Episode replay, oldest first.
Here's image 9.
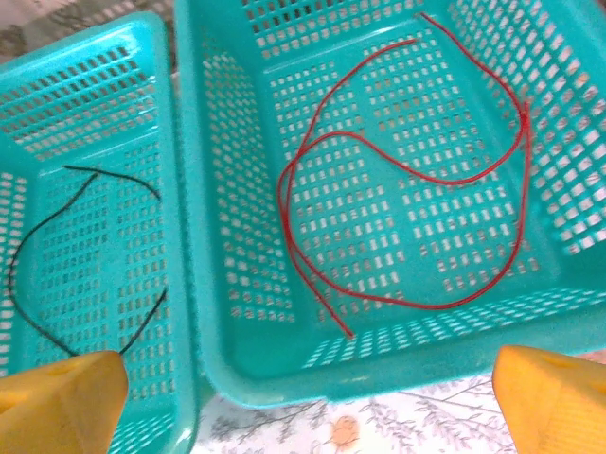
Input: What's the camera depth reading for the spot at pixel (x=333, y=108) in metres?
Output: Approximately 0.355 m
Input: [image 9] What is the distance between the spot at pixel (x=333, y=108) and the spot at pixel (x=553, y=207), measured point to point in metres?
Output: Approximately 0.203 m
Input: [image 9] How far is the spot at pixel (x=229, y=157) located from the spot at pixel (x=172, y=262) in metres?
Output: Approximately 0.097 m
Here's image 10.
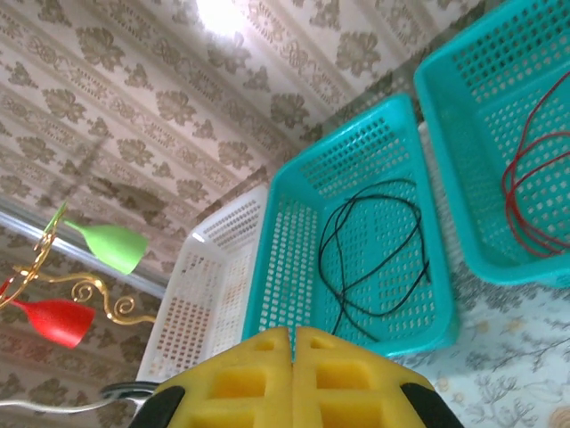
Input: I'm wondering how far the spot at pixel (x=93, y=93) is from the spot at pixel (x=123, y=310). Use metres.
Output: Approximately 0.419 m
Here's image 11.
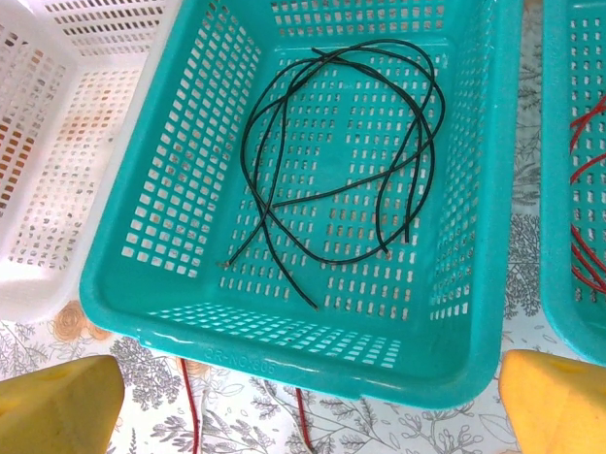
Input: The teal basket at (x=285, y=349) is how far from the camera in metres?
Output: Approximately 0.211 m
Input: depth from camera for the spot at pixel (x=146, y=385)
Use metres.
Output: Approximately 0.336 m
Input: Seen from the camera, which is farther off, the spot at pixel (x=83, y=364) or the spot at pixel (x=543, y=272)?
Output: The spot at pixel (x=543, y=272)
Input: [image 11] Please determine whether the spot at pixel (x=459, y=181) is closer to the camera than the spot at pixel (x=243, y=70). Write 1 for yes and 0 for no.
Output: 1
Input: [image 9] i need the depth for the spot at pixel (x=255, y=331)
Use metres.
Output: Approximately 0.229 m
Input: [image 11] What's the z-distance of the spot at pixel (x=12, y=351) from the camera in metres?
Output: Approximately 0.387 m
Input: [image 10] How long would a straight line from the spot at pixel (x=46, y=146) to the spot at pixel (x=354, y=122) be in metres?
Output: Approximately 0.585 m
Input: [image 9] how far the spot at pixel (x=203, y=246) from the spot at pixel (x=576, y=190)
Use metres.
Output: Approximately 0.239 m
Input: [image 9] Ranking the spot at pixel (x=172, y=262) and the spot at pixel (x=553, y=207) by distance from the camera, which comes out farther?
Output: The spot at pixel (x=553, y=207)
